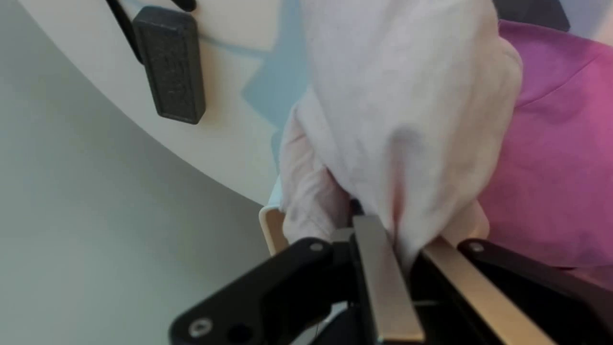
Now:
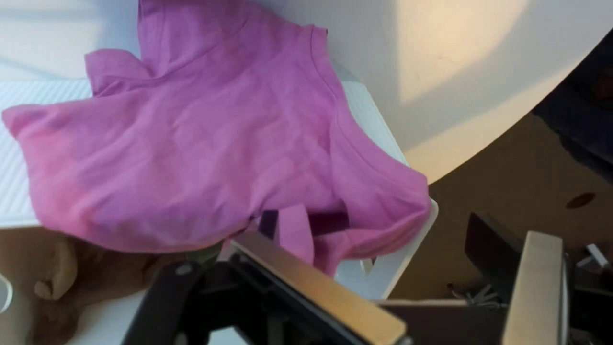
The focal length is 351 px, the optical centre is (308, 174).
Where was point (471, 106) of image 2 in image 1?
out of view
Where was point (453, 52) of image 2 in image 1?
out of view
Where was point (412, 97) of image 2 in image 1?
out of view
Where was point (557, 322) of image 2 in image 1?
on the gripper
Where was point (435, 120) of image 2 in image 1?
out of view
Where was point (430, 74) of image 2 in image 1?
out of view
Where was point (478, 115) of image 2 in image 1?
out of view
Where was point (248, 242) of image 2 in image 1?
on the gripper
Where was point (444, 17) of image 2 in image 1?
out of view
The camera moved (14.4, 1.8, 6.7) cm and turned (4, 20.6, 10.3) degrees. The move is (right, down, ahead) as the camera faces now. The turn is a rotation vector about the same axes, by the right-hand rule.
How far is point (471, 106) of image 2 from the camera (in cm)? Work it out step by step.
Match in image 1: out of view, so can't triangulate
Depth by eye ≈ 38.7 cm
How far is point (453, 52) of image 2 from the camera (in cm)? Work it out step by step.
Match in image 1: out of view, so can't triangulate
Depth by eye ≈ 33.6 cm
